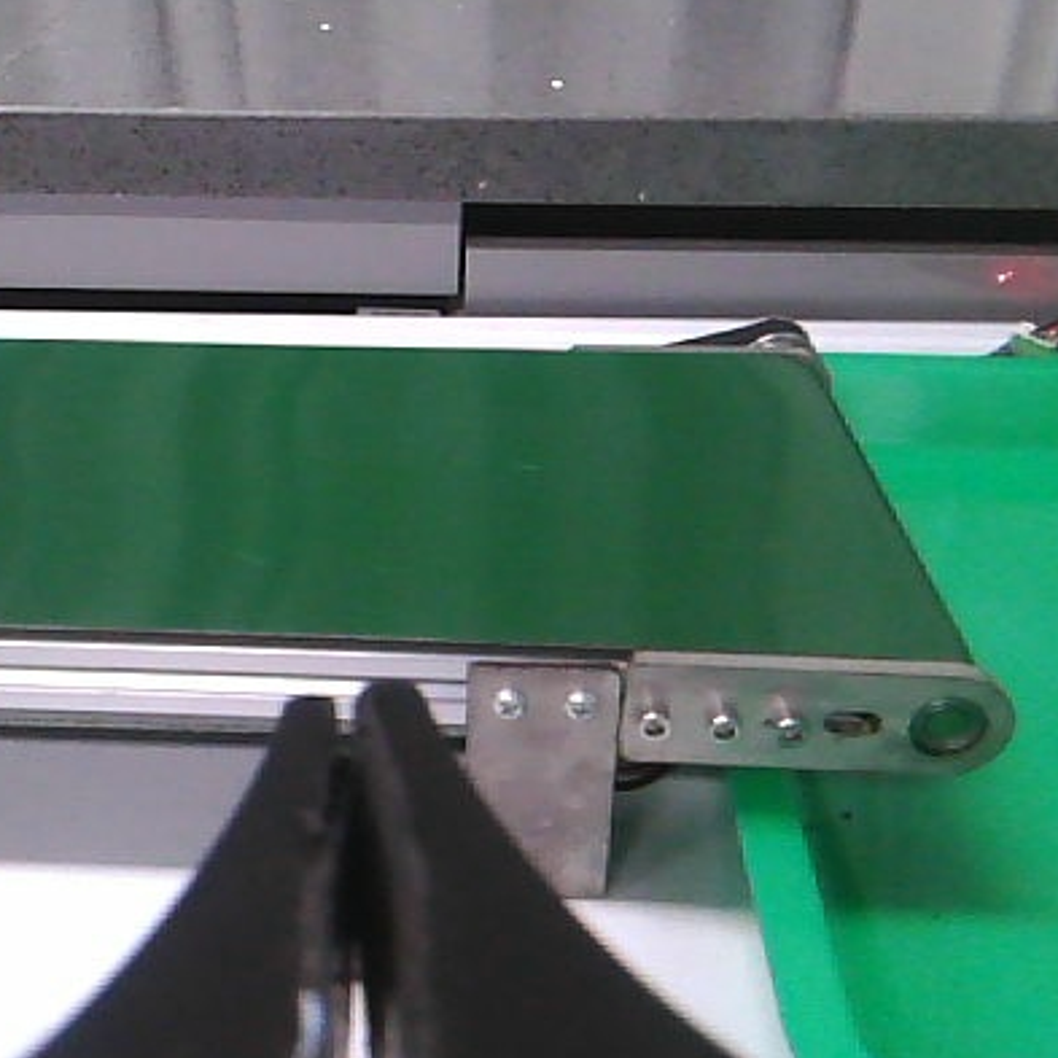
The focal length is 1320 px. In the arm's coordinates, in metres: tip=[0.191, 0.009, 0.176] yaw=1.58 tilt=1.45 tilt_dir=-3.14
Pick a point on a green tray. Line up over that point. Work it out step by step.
Green tray: pixel (1051, 625)
Going straight down, the gripper lands: below the picture
Offset right in the picture ≈ 0.213 m
Offset up in the picture ≈ 0.246 m
Picture right, in the arm's axes = (cos(yaw), sin(yaw)) = (cos(1.58), sin(1.58)) = (-0.009, 1.000)
Picture up, in the arm's axes = (-sin(yaw), cos(yaw)) = (-1.000, -0.009)
Move = offset right × picture right + offset up × picture up = 0.213 × (-0.009, 1.000) + 0.246 × (-1.000, -0.009) = (-0.248, 0.211) m
Target = tip + move = (0.191, 0.009) + (-0.248, 0.211) = (-0.057, 0.220) m
Distance to move = √((-0.248)² + 0.211²) = 0.326 m
Lined up to begin with (within 0.02 m)? 0.326 ≥ 0.02, so no
